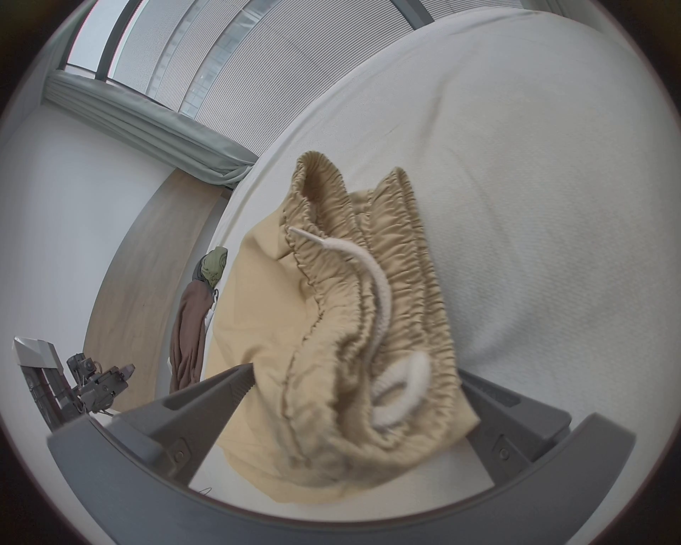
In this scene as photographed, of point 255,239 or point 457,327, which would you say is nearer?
point 457,327

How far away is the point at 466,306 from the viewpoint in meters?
0.07

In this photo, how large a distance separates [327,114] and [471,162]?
0.40 meters

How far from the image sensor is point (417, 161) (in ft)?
0.37

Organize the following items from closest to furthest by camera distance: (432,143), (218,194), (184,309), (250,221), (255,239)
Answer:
(432,143) → (255,239) → (250,221) → (184,309) → (218,194)

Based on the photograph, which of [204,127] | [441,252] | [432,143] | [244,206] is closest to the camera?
[441,252]

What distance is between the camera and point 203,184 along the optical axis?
101.3 cm

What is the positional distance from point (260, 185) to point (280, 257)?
490 mm

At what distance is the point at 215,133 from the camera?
2.767 ft

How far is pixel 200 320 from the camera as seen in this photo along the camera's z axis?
1.178ft

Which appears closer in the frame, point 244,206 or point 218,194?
point 244,206

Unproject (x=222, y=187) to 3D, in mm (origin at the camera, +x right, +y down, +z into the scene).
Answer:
(-842, -611, 1111)

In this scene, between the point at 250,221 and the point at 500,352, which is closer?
the point at 500,352

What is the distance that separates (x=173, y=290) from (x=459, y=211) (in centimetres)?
111.9

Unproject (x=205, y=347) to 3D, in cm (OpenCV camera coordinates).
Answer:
(-30.3, 16.9, 34.1)

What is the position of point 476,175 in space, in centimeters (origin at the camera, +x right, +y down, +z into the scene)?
(7.5, -5.3, 7.9)

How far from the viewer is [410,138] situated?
12.5cm

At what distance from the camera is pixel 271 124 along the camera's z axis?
917 mm

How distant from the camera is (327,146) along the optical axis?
0.795 ft

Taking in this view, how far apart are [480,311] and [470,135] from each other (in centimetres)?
11.3

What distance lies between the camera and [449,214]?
0.09 meters

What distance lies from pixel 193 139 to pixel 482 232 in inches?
56.78

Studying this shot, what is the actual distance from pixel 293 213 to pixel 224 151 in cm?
132.7
